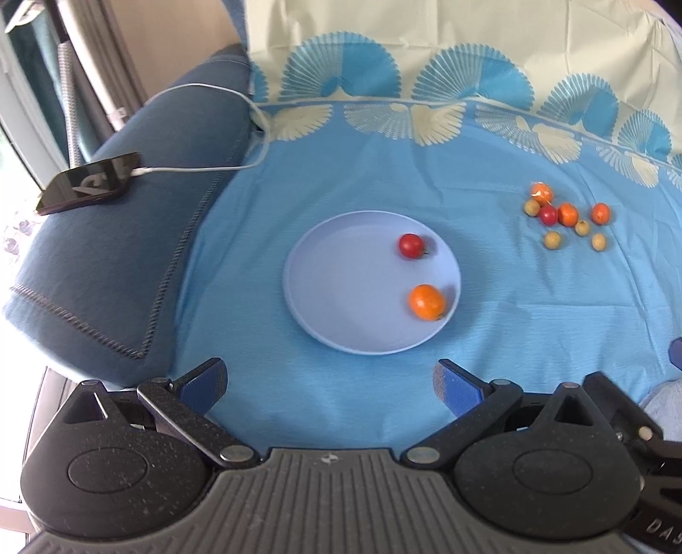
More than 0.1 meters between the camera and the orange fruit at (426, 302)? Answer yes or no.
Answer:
Yes.
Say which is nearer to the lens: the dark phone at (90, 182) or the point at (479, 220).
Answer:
dark phone at (90, 182)
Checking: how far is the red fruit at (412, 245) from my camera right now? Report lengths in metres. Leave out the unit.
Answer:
0.364
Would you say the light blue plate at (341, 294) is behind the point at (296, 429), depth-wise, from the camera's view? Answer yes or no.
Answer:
Yes.
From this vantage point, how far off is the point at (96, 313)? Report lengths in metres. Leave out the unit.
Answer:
0.239
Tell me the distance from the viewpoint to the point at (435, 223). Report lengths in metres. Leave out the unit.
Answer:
0.412
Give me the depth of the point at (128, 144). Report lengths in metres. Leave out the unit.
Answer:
0.337
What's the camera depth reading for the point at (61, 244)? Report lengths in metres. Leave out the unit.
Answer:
0.239
